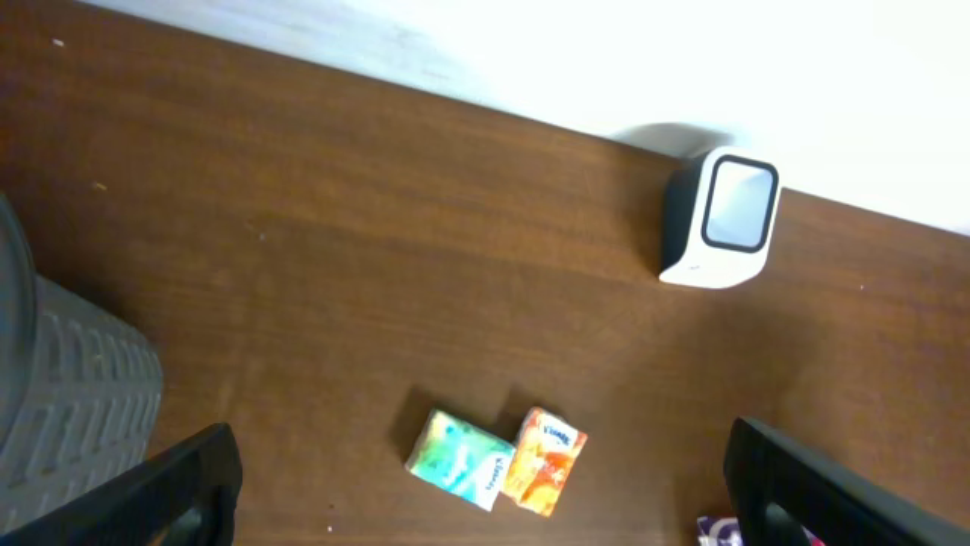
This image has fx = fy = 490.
**Is the grey bin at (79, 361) left or right of the robot hand?**
Left.

**How far to the left or right of where the gripper is pointing is the orange tissue pack? Use m.**
0.054m to the right.

**What's the forward offset of the grey bin from the fingertips along the tool axis? Use m.**
0.109m.

